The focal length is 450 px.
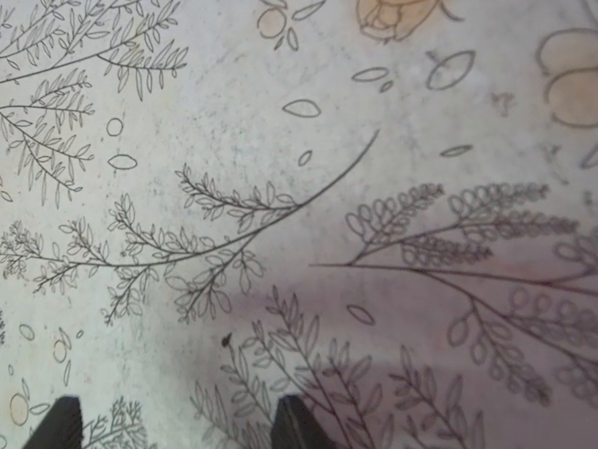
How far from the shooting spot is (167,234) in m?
0.12

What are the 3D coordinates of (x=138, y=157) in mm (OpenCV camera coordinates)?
(-47, -18, 124)

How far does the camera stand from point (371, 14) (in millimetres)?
106

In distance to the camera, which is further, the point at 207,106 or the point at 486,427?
the point at 207,106

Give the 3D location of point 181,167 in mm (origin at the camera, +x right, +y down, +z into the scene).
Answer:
(-32, -14, 120)

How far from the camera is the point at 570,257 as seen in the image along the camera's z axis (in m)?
0.09

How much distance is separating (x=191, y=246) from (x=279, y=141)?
3.5cm

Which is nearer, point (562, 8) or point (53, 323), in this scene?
point (562, 8)

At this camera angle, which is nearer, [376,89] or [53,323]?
[376,89]

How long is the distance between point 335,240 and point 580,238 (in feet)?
0.14

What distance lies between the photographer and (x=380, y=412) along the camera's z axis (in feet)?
0.34

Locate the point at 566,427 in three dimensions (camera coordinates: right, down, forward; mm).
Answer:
(42, 31, 94)

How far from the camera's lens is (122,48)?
12.9 cm

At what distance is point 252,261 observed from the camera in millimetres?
112

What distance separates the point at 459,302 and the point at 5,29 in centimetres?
17.3

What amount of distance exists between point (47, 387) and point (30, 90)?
0.10 metres

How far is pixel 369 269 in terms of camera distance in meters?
0.10

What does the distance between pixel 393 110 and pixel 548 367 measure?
0.05 meters

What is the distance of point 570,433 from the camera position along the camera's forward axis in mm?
93

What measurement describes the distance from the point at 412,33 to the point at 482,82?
0.055 feet

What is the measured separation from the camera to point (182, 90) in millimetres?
121
